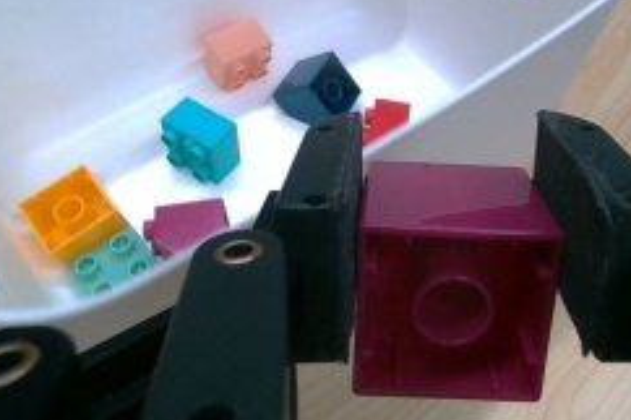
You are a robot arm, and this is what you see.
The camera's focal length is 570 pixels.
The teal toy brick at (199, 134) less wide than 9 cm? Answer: Yes.
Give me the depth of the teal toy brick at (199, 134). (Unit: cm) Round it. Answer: 27 cm.
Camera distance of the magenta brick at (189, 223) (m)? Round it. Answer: 0.25 m.
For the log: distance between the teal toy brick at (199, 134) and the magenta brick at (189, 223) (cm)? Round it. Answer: 4 cm.
